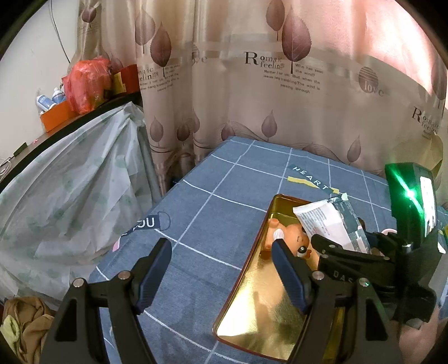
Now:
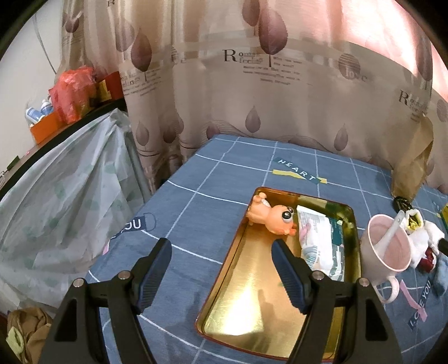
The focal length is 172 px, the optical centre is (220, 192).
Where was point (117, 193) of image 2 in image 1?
[126, 188]
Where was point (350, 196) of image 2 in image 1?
[360, 208]
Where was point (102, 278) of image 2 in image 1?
[109, 276]
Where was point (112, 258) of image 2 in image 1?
[123, 256]
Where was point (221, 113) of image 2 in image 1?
[238, 115]
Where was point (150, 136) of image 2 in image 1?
[164, 133]
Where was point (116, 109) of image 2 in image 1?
[130, 103]
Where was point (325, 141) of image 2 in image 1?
[339, 151]
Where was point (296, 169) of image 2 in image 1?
[310, 178]
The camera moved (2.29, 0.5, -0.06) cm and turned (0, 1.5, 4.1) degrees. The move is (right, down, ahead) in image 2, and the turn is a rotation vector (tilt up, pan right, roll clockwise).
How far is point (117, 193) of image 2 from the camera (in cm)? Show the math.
Same point in image 1: (126, 188)
Lens distortion: too large to triangulate
Depth ≈ 58.1 cm
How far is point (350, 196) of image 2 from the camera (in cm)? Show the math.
Same point in image 1: (360, 208)
Lens distortion: too large to triangulate
Depth ≈ 30.4 cm
